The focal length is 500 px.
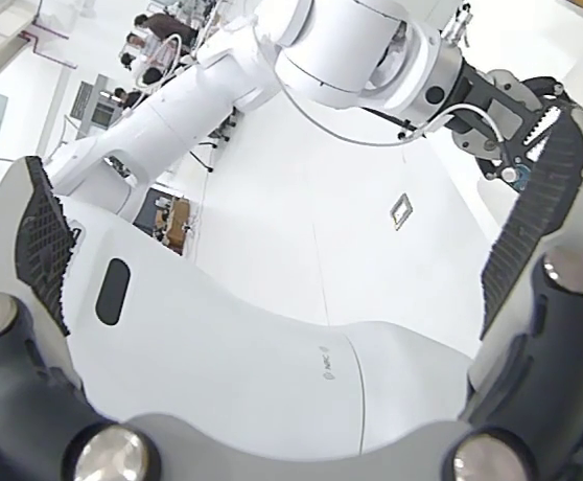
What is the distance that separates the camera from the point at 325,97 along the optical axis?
387mm

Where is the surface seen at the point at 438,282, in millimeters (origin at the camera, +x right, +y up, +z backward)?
(591, -187, -2173)

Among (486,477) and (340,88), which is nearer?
(486,477)

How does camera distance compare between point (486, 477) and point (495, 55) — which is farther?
point (495, 55)

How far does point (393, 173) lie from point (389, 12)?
251.9 cm

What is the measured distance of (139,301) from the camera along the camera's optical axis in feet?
1.508

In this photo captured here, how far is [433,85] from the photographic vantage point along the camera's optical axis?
0.372 metres

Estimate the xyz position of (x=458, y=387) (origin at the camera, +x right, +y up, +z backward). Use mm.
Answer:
(169, -155, -559)

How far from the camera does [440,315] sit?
2.100 meters

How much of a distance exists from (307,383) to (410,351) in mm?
127

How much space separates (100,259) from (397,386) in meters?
0.314

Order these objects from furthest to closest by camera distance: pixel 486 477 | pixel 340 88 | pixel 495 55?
1. pixel 495 55
2. pixel 340 88
3. pixel 486 477

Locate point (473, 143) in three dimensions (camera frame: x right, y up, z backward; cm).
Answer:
(15.1, 7.9, -41.8)

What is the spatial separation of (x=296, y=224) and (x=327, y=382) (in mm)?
3389

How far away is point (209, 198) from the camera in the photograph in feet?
19.873

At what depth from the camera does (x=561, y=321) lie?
0.234 ft

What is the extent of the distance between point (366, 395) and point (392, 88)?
30.4 cm

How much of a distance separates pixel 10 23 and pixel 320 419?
657.2cm

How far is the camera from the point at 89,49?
18.714 feet

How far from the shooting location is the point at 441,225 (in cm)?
226.5

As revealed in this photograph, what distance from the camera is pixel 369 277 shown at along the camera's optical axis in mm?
2731

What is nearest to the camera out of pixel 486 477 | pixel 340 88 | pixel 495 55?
pixel 486 477
